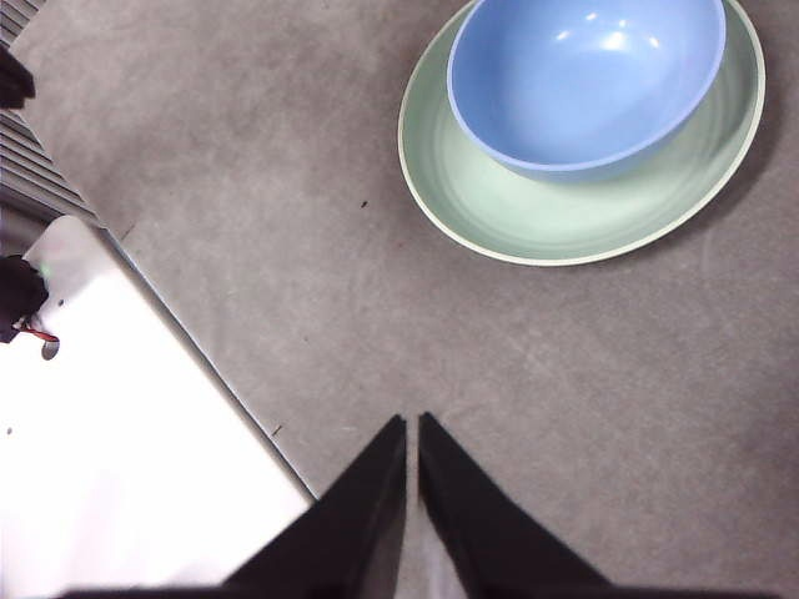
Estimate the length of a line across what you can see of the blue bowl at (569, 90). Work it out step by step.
Actual span ~ 12.8 cm
Edge pixels: (448, 91), (708, 91)
Span in the image = 708 - 448 = 260 px
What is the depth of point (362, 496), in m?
0.086
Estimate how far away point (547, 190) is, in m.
0.331
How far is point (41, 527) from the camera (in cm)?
39.9
